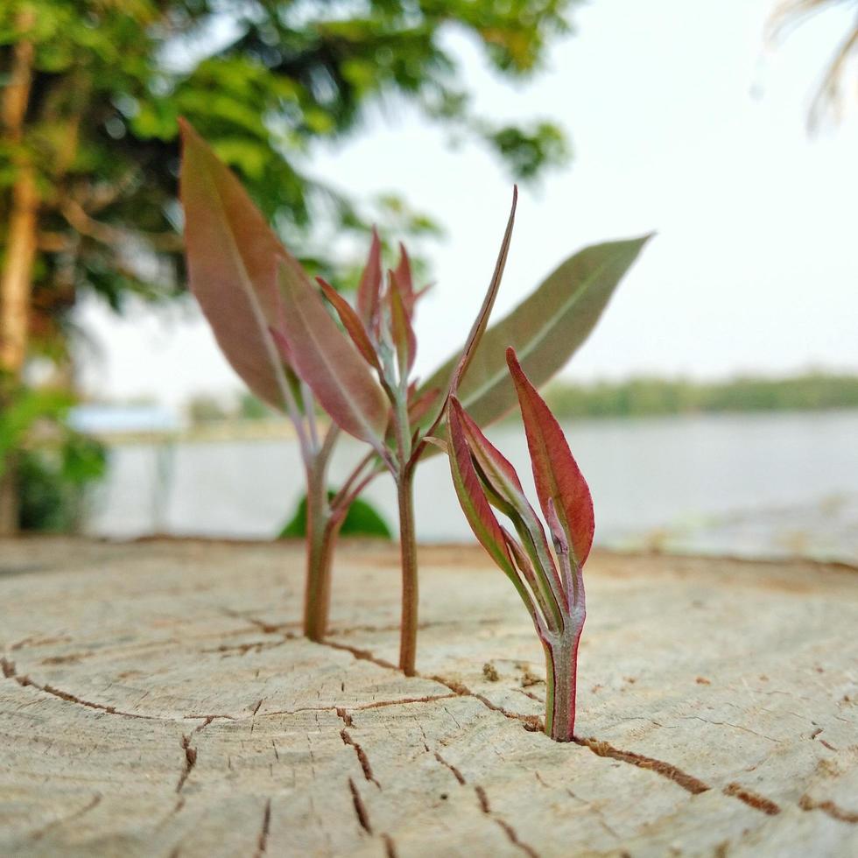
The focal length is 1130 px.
Q1. Set the gripper width for the thin stem near (319, 541): how wide is it? Answer in m. Number only.
A1. 0.006

Q2. For my depth test, please say which of the crack in wood near (645, 764) and the red leaf near (232, 266) is the farther object.
A2. red leaf

Q3. Checking: how far is the crack in wood near (645, 764) from the green leaf near (541, 328)? Answer in m. Number only.
A3. 0.083

Q4. Quick check: width of the crack in wood near (645, 764)? Answer in m. Number only.
A4. 0.002

